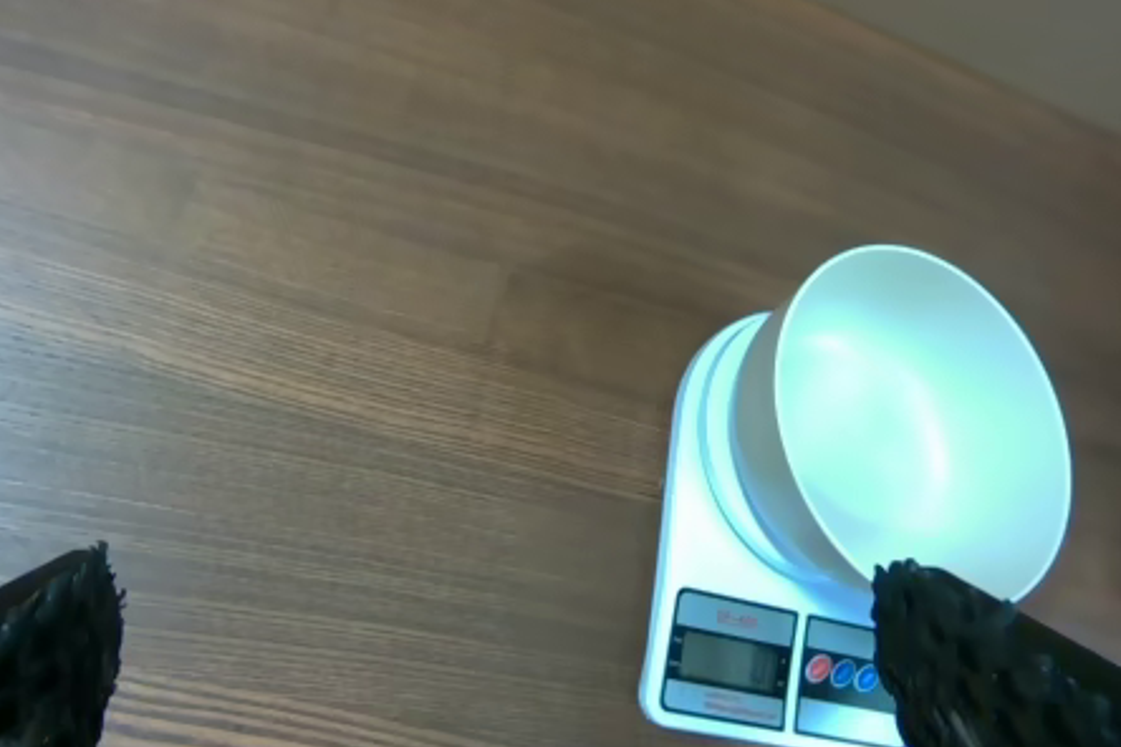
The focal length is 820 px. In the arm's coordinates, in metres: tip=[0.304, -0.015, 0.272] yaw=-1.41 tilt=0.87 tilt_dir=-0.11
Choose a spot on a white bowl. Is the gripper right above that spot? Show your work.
White bowl: at (900, 425)
Where the gripper would land: (308, 620)
Offset right in the image: about 0.293 m
Offset up in the image: about 0.098 m
Image right, in the arm's axes = (cos(yaw), sin(yaw)) = (cos(-1.41), sin(-1.41)) = (0.160, -0.987)
Image up, in the arm's axes = (-sin(yaw), cos(yaw)) = (0.987, 0.160)
Move = offset right * image right + offset up * image up = 0.293 * (0.160, -0.987) + 0.098 * (0.987, 0.160) = (0.144, -0.274) m
Target = tip + move = (0.304, -0.015) + (0.144, -0.274) = (0.448, -0.289) m
Distance to move = sqrt(0.144^2 + (-0.274)^2) = 0.310 m
Lined up (within 0.02 m)? 0.310 >= 0.02, so no
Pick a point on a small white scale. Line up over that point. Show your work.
Small white scale: at (758, 654)
Where the gripper would land: (308, 620)
Offset right in the image: about 0.210 m
Offset up in the image: about -0.014 m
Image right, in the arm's axes = (cos(yaw), sin(yaw)) = (cos(-1.41), sin(-1.41)) = (0.160, -0.987)
Image up, in the arm's axes = (-sin(yaw), cos(yaw)) = (0.987, 0.160)
Move = offset right * image right + offset up * image up = 0.210 * (0.160, -0.987) + (-0.014) * (0.987, 0.160) = (0.020, -0.210) m
Target = tip + move = (0.304, -0.015) + (0.020, -0.210) = (0.324, -0.225) m
Distance to move = sqrt(0.020^2 + (-0.210)^2) = 0.211 m
Lined up before the move (within 0.02 m)? 0.211 >= 0.02, so no
